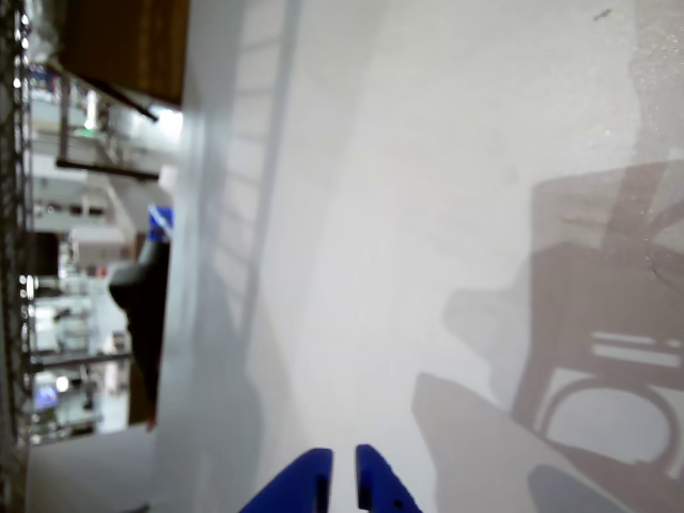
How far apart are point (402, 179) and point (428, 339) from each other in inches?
2.47

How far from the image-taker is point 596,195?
9.4 centimetres

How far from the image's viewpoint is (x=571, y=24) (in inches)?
3.87

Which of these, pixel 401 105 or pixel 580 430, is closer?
pixel 580 430

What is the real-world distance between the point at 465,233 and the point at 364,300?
58 millimetres

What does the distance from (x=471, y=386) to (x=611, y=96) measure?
0.303 feet

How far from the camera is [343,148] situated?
176mm

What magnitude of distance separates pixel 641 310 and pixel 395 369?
8.7 cm

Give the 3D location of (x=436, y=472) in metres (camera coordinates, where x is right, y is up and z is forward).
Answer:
(0.036, -0.078, 0.138)

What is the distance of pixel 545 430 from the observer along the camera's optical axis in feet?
0.348

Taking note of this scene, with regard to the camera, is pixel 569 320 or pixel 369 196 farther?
pixel 369 196

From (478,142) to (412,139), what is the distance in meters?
0.028

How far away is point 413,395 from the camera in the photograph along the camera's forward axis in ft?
0.479

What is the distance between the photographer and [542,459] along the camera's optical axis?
0.107 metres

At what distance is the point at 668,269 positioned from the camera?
0.276ft

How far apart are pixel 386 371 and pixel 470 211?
7.6 cm

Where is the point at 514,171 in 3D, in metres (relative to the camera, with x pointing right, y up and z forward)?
(0.052, 0.027, 0.112)

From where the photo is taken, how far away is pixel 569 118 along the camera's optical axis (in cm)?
10.0

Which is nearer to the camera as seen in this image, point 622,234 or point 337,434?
point 622,234

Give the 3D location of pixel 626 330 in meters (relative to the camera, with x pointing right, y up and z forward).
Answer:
(0.070, -0.017, 0.091)

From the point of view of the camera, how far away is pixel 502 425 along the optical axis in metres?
0.117
